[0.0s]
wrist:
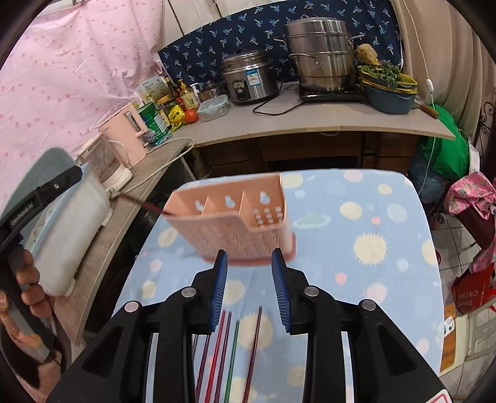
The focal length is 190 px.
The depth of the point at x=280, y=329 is 25.0 cm.
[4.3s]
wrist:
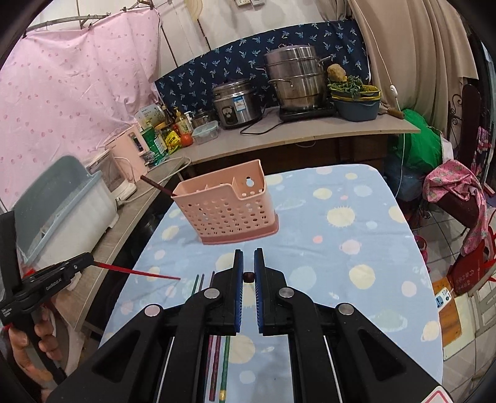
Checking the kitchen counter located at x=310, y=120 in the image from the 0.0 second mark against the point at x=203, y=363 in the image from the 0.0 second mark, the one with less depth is the point at x=203, y=363 in the image from the 0.0 second mark.
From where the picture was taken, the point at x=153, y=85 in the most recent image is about 106.5 cm away.
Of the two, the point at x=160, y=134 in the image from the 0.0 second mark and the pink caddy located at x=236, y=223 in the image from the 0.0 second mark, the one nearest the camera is the pink caddy located at x=236, y=223 in the image from the 0.0 second mark.
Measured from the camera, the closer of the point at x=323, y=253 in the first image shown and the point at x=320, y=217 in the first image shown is the point at x=323, y=253 in the first image shown.
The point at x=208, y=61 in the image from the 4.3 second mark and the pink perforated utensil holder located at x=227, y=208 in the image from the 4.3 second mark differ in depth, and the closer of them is the pink perforated utensil holder located at x=227, y=208 in the image from the 4.3 second mark.
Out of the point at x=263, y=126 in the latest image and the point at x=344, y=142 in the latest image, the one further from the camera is the point at x=263, y=126 in the latest image.
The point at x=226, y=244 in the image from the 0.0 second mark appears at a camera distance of 30.2 cm.
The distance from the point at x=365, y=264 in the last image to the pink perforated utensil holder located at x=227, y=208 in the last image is 27.5 cm.
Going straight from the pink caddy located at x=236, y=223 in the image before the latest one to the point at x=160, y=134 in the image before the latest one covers 78.5 cm.
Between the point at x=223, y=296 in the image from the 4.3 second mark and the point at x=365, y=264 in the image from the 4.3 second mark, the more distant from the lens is the point at x=365, y=264 in the image from the 4.3 second mark.
